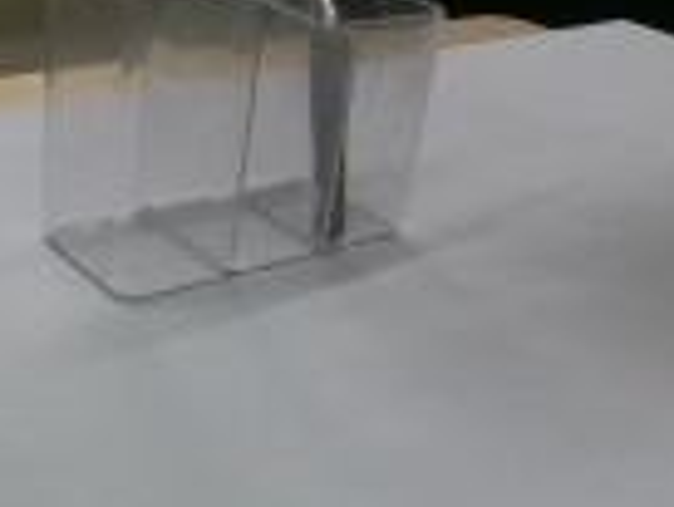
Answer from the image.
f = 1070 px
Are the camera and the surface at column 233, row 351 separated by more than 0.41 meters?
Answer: no
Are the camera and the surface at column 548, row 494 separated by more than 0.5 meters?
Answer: no
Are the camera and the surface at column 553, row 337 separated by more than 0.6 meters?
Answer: no
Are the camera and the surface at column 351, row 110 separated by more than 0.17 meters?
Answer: yes
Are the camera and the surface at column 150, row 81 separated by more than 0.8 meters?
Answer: no
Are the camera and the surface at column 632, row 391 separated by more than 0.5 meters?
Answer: no
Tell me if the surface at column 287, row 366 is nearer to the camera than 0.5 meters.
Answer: yes
